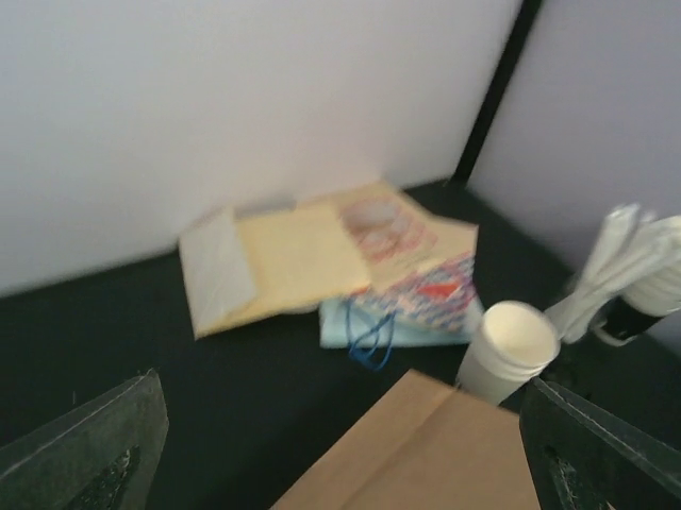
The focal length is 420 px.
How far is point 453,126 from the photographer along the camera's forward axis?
90.3cm

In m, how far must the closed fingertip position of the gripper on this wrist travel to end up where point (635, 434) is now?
0.055

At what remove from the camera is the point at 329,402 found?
1.771ft

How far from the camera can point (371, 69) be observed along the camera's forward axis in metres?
0.684

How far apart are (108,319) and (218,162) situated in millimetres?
279

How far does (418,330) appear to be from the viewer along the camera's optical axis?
24.55 inches

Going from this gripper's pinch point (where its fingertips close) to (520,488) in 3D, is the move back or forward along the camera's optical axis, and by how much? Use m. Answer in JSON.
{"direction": "forward", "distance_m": 0.221}

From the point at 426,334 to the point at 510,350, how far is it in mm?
139

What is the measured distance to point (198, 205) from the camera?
0.679 m

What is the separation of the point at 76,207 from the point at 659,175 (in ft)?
2.952

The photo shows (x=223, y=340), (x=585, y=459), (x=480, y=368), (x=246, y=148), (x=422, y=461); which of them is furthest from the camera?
(x=246, y=148)

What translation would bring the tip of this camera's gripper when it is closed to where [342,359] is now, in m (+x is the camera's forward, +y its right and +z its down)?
(0.492, -0.001, 0.111)

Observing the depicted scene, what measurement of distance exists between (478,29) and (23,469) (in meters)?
0.875

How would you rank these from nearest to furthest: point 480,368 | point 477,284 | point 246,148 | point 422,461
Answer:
point 422,461 → point 480,368 → point 246,148 → point 477,284

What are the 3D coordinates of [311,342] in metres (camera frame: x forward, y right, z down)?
(0.601, -0.044, 0.122)

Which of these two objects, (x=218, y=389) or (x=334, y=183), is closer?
(x=218, y=389)

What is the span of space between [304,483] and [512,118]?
2.683 feet

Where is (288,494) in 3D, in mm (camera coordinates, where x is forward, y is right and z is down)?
(350, -45, 200)

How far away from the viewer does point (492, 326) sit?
0.505 metres

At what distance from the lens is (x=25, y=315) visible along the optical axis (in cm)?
56.3

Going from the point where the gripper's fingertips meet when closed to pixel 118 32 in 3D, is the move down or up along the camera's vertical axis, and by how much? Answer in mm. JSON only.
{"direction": "up", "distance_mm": 286}

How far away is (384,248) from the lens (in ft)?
2.342

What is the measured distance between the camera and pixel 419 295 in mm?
649

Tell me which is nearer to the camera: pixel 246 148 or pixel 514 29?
pixel 246 148

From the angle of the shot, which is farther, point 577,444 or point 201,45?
point 201,45

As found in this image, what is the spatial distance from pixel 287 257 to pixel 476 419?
37.4 centimetres

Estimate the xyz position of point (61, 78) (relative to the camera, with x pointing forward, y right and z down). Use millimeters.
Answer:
(464, -316, -202)
